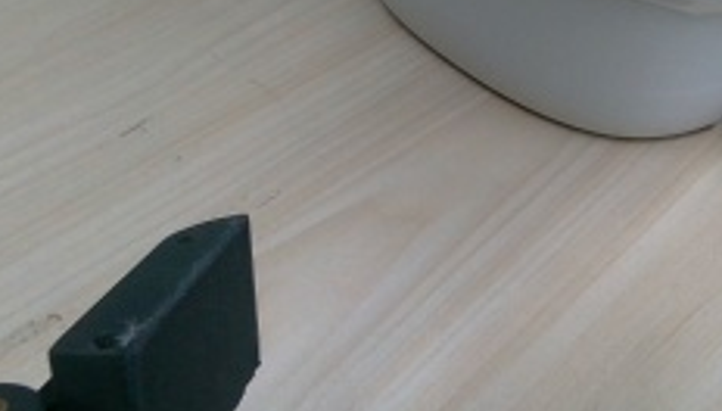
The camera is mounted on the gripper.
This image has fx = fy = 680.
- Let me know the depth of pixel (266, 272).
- ~199 millimeters
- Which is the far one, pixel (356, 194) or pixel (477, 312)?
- pixel (356, 194)
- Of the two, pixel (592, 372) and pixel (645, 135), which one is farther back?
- pixel (645, 135)
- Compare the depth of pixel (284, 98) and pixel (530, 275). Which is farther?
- pixel (284, 98)
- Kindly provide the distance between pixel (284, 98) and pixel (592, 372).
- ~147 millimeters
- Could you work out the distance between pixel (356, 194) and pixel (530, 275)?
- ~61 millimeters
